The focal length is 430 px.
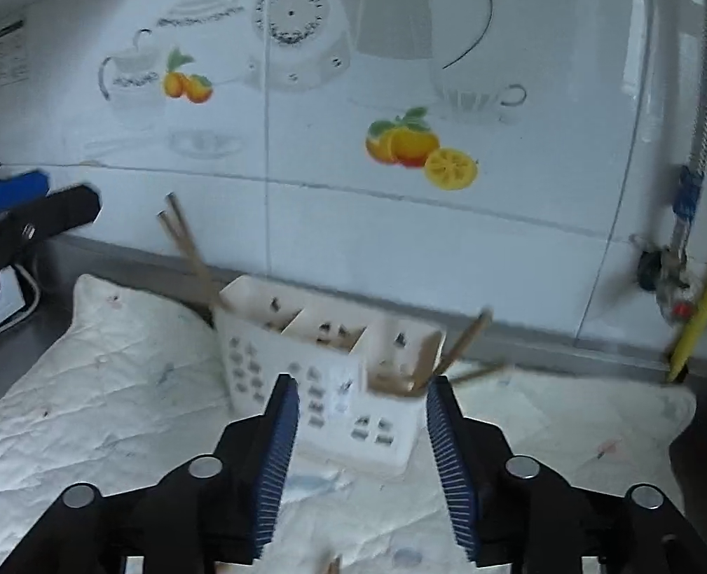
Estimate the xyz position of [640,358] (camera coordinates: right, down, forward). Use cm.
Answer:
(29.0, 7.4, 36.4)

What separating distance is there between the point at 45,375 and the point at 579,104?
0.646m

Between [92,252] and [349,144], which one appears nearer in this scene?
[349,144]

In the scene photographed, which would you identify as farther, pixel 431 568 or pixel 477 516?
pixel 431 568

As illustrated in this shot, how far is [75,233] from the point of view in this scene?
537mm

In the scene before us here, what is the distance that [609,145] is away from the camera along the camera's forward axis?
301 millimetres

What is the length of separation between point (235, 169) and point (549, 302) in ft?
1.103

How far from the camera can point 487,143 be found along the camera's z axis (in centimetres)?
33.4

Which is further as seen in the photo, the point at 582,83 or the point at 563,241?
the point at 563,241

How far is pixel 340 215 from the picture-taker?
406mm

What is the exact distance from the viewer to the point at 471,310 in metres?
0.414

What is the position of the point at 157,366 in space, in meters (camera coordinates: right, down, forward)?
(-0.238, 0.097, 0.480)

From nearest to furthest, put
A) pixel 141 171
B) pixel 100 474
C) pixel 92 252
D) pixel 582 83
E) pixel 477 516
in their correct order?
pixel 477 516 < pixel 582 83 < pixel 100 474 < pixel 141 171 < pixel 92 252

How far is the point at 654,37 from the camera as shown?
9.57 inches

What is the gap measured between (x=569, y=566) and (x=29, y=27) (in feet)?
2.364

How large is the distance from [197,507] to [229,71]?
396mm

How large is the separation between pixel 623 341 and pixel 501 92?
27.4 centimetres

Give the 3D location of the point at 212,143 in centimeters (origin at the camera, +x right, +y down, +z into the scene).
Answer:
(-14.4, -14.6, 40.8)

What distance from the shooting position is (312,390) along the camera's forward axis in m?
0.347

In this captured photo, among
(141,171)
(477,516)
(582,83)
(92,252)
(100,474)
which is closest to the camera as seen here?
(477,516)

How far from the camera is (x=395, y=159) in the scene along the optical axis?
365mm

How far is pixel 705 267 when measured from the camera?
0.312 meters

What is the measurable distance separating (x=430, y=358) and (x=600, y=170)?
215 millimetres
